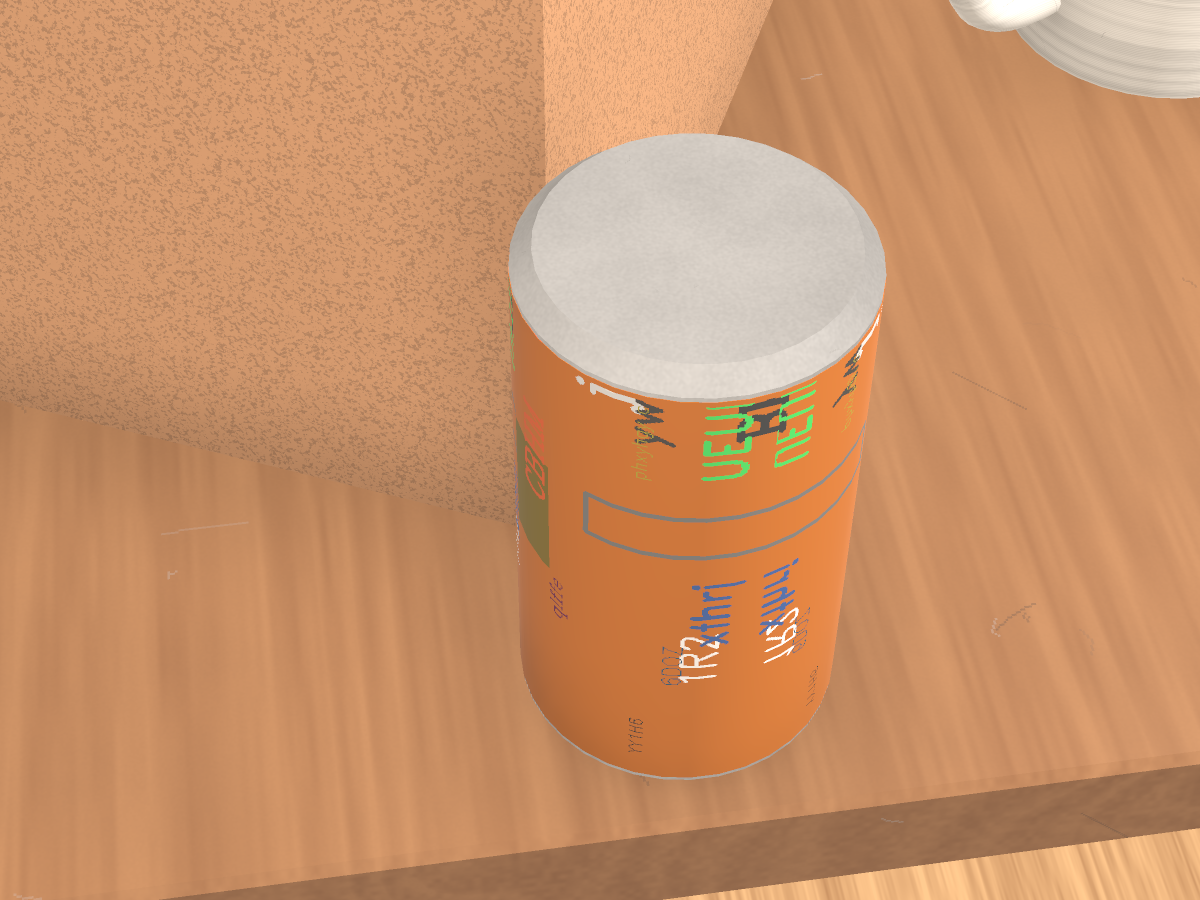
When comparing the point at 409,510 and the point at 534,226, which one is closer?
the point at 534,226

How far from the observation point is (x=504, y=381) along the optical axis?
18.80 inches

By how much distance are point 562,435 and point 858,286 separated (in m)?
0.057

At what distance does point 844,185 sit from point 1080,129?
0.222 feet

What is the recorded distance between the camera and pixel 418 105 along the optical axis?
1.402 feet

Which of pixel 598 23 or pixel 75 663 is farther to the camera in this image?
pixel 75 663

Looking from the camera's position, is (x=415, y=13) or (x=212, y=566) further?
(x=212, y=566)

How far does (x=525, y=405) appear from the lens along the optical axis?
1.337 feet

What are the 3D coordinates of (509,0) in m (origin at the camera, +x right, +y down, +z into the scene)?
(-0.016, -0.079, 0.402)

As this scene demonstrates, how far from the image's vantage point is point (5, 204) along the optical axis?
484 mm

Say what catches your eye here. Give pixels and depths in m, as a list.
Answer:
- can [687,445]: 0.387 m

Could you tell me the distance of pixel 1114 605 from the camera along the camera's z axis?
49.9 cm

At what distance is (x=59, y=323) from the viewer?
0.508 meters

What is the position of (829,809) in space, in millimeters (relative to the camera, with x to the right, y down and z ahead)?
(47, 73, 465)

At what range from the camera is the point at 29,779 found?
1.532 feet

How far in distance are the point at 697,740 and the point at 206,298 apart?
0.462 feet

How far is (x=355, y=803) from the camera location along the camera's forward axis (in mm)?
464

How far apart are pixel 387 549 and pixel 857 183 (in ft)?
0.546
